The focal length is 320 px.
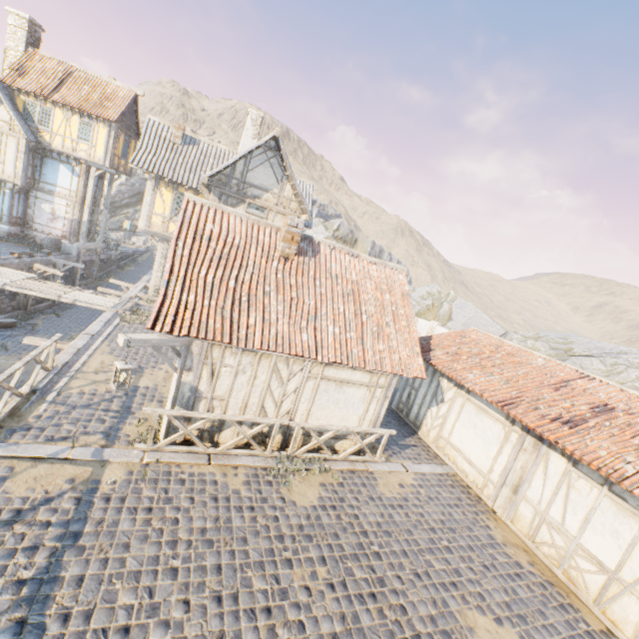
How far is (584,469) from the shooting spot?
7.69 metres

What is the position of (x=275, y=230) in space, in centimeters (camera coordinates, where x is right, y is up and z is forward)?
(-138, 278, 995)

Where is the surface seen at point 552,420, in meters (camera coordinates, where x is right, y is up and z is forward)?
(6.07, -2.64, 8.32)

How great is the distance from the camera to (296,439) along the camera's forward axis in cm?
866

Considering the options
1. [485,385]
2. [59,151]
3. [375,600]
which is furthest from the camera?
[59,151]

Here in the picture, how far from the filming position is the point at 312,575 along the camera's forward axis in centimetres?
586

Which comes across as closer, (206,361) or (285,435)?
(206,361)

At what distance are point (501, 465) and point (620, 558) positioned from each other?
3.01 m

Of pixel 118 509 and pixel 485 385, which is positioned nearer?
pixel 118 509

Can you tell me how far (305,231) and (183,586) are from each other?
57.2m

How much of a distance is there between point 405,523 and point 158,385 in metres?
8.31

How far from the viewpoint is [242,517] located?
259 inches

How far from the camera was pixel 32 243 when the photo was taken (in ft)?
77.0

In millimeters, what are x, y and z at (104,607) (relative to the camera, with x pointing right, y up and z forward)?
(-3020, -4043, 4484)

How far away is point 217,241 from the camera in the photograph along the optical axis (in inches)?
344

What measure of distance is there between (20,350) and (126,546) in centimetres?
1575

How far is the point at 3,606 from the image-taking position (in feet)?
13.7

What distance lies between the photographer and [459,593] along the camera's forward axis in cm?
644

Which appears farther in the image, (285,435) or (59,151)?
(59,151)

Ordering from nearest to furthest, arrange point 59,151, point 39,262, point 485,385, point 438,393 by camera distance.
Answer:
point 485,385 < point 438,393 < point 39,262 < point 59,151

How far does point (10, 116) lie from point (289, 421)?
28.2 metres

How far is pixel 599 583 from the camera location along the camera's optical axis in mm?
7020

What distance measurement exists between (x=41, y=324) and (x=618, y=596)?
26.6 metres
